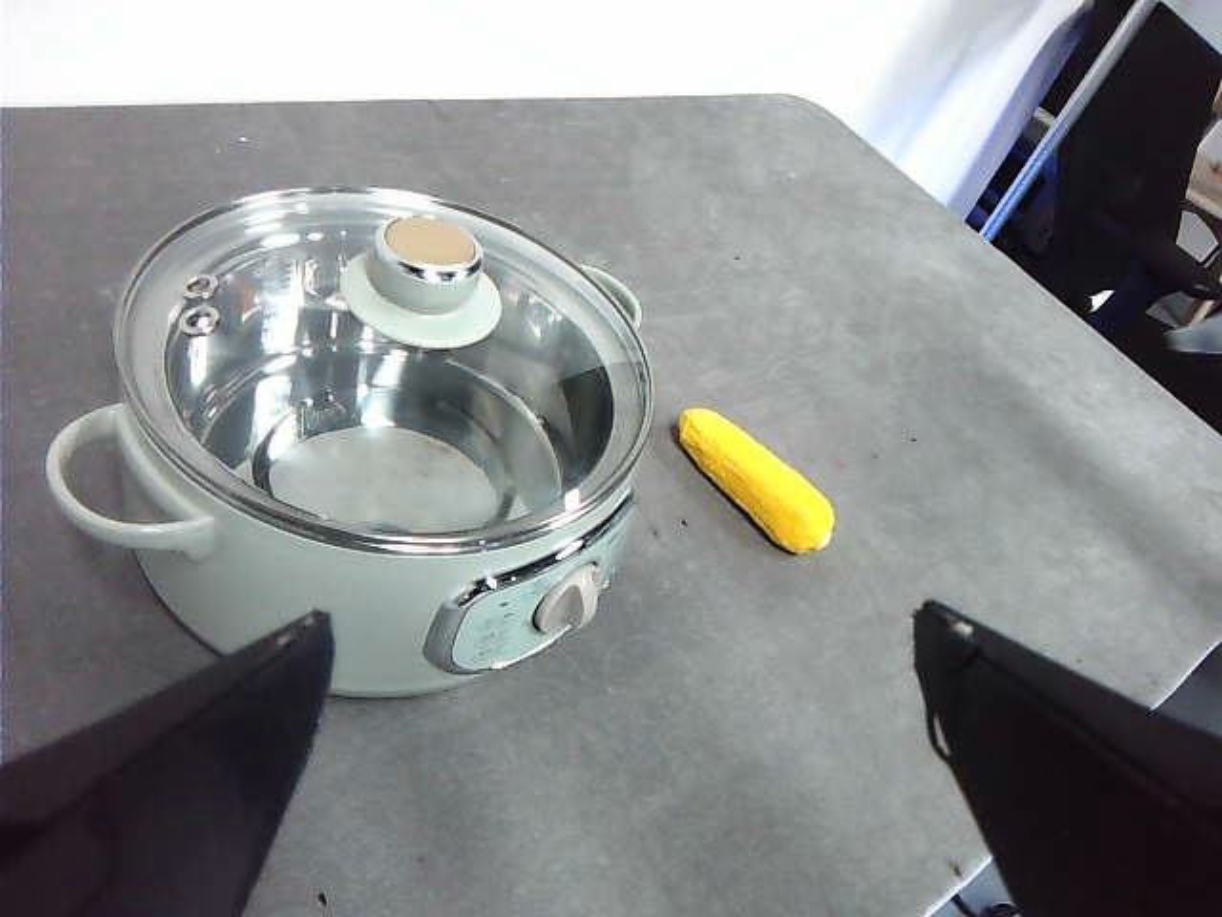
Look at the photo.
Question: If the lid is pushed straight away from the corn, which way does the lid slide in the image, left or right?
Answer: left

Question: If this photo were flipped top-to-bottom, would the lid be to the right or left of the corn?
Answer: left

